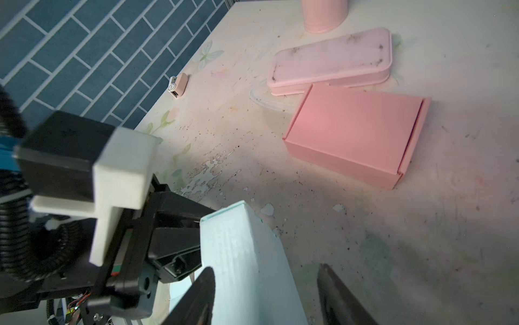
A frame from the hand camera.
Prompt: In the direction the gripper is pointing, how far off is the pink folded cardboard box seen at (353, 135)?
Response: 0.17 m in the pointing direction.

Prompt: How far do I shift left or right to line up with the pink folded cardboard box seen at (353, 135)?
Response: It's 0.12 m right.

Prompt: Using the camera on my hand, how far up or down is the pink folded cardboard box seen at (353, 135) from where I point?
Response: Jog 0.02 m up.

Prompt: Give the distance from the end effector fingertips to the pale-teal paper box seen at (238, 253).
Response: Approximately 0.03 m.

